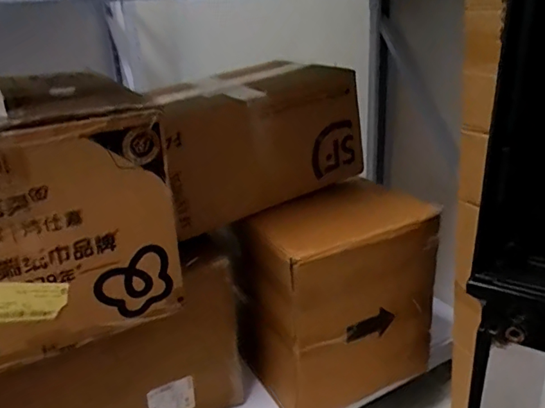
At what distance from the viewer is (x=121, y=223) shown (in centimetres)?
64.9

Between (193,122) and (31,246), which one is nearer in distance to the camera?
(31,246)

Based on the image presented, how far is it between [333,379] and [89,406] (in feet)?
1.364

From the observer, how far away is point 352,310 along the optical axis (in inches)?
34.39

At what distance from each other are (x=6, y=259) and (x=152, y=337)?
0.276m

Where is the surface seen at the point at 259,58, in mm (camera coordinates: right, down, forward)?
(-36, -400, 1392)

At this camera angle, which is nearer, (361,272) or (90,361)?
(90,361)

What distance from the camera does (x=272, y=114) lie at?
34.10 inches

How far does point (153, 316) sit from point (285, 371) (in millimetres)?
291

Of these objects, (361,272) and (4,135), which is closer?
(4,135)

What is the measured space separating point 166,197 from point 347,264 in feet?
1.079

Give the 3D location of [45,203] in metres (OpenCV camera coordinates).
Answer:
(-0.271, 0.000, 0.605)

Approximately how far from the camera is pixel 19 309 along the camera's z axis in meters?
0.622

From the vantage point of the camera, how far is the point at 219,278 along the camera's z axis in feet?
2.773

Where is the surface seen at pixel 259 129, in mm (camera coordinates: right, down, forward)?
(-21, -128, 864)

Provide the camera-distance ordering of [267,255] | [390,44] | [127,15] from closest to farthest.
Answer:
[267,255] → [390,44] → [127,15]

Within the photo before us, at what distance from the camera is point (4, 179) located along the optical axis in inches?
22.55

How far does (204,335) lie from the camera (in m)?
0.856

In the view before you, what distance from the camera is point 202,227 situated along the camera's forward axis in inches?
34.67

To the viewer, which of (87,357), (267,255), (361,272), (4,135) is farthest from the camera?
(267,255)

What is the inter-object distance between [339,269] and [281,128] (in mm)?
262

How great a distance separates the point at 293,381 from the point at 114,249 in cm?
42.8

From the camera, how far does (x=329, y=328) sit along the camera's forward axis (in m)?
0.872
